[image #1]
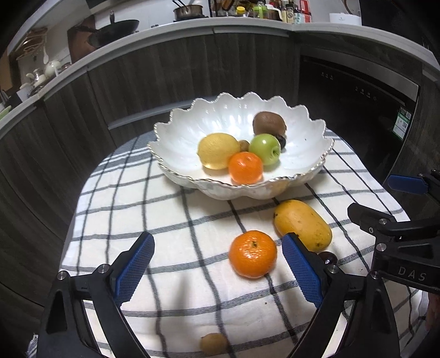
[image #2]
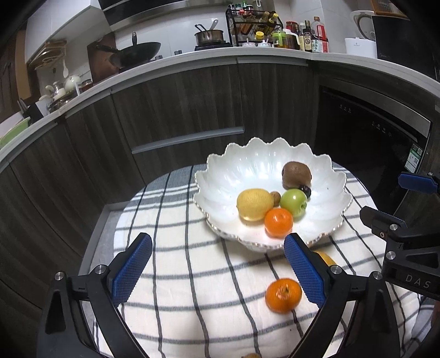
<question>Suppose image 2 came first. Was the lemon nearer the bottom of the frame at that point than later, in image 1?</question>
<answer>Yes.</answer>
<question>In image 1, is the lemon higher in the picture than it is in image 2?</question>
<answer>Yes.</answer>
